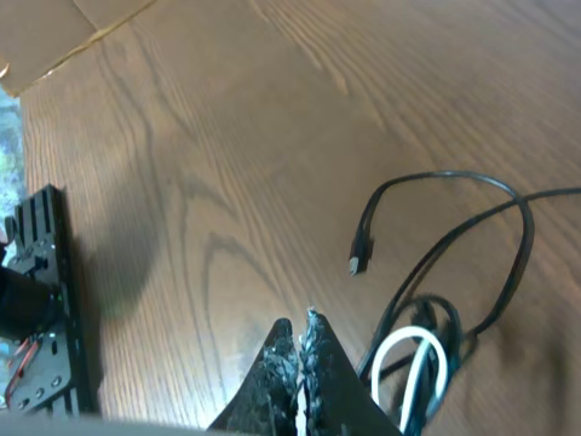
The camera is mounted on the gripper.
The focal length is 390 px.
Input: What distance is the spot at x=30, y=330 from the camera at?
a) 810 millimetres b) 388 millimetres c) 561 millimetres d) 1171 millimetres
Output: b) 388 millimetres
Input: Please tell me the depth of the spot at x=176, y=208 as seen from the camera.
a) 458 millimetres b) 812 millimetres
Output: a) 458 millimetres
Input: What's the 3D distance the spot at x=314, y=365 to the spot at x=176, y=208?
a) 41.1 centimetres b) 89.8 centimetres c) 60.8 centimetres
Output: a) 41.1 centimetres
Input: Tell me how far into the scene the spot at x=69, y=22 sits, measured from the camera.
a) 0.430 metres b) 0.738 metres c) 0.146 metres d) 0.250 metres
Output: b) 0.738 metres
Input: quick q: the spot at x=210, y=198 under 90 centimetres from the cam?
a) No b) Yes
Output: b) Yes
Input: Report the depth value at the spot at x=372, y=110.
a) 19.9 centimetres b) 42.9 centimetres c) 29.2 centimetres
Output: b) 42.9 centimetres
